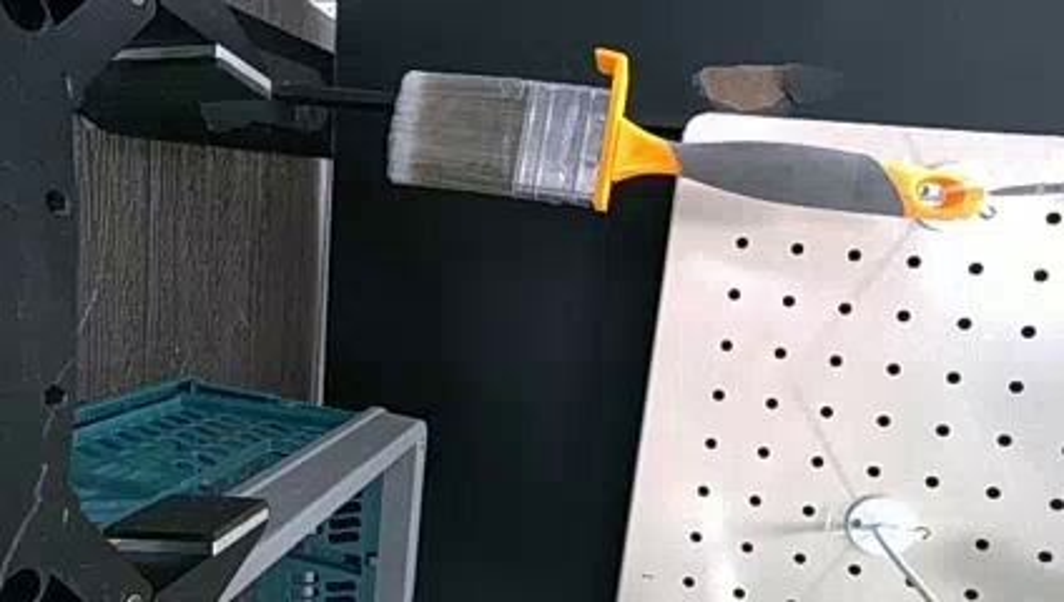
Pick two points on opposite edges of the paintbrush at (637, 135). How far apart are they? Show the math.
Physical span ≈ 26.2 cm
Edge pixels: (396, 102), (973, 183)
Span in pixels = √((973 - 396)² + (183 - 102)²) = 583 px
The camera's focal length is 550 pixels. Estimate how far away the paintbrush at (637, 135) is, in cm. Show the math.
Depth = focal length × physical span / span in pixels = 550 × 26.2 / 583 = 24.7 cm
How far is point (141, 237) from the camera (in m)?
0.312
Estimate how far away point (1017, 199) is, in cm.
27.7
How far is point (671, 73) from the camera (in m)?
0.330
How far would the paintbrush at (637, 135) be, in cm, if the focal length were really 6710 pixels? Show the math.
Depth = focal length × physical span / span in pixels = 6710 × 26.2 / 583 = 301.5 cm
